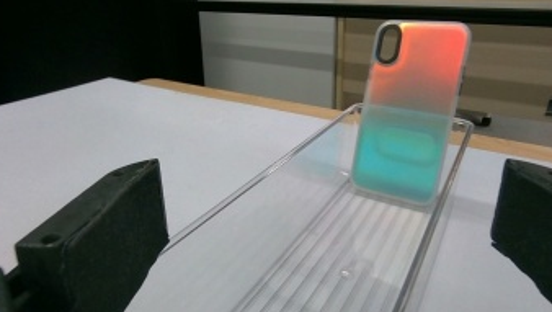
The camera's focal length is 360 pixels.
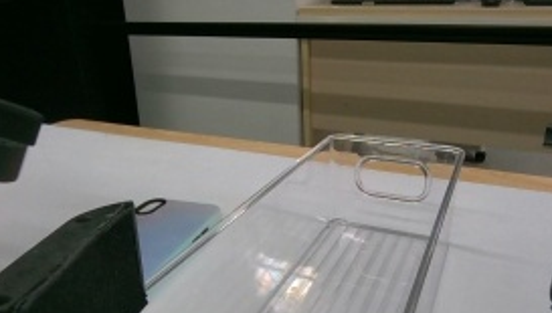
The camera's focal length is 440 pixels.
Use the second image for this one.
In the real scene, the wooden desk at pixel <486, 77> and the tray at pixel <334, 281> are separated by 1257 mm, point to point.
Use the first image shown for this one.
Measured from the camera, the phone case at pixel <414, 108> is 281 mm away.
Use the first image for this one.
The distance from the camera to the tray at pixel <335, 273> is 231 mm.
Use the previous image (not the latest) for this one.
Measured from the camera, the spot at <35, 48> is 1279 mm away.
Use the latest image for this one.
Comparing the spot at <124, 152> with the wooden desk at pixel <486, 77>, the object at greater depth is the wooden desk at pixel <486, 77>.
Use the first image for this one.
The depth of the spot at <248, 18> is 1688 mm.
